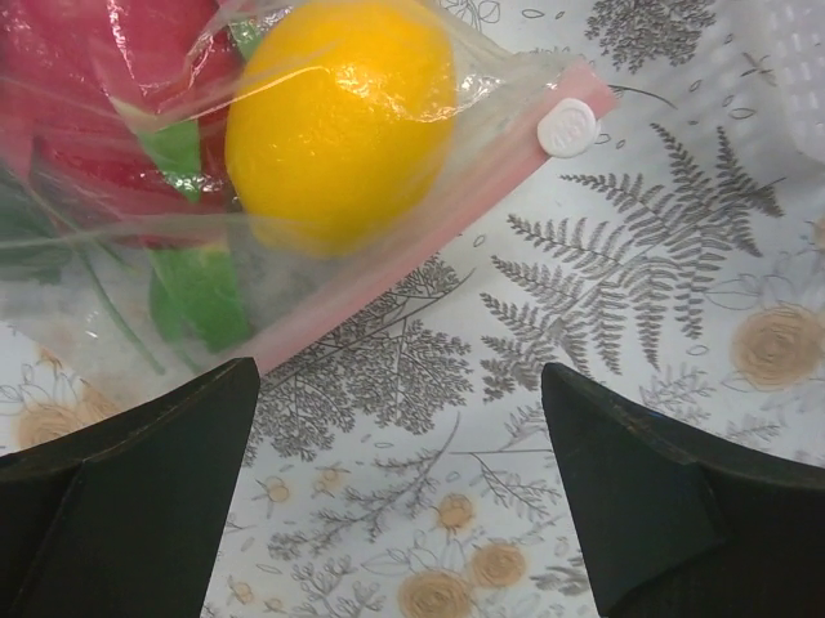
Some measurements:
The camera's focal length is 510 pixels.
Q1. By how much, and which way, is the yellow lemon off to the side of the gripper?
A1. 15 millimeters to the left.

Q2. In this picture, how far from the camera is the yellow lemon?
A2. 132 millimeters.

